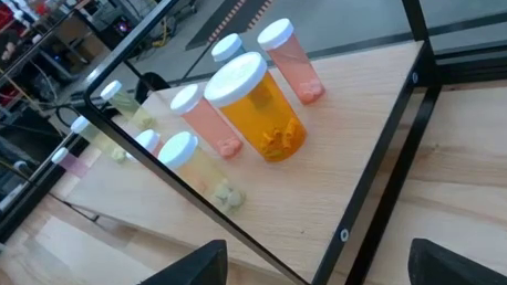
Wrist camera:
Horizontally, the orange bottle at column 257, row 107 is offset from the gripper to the left.
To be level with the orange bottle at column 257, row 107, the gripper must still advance 14 centimeters.
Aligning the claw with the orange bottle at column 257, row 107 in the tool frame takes 2 centimeters to the left and 3 centimeters up.
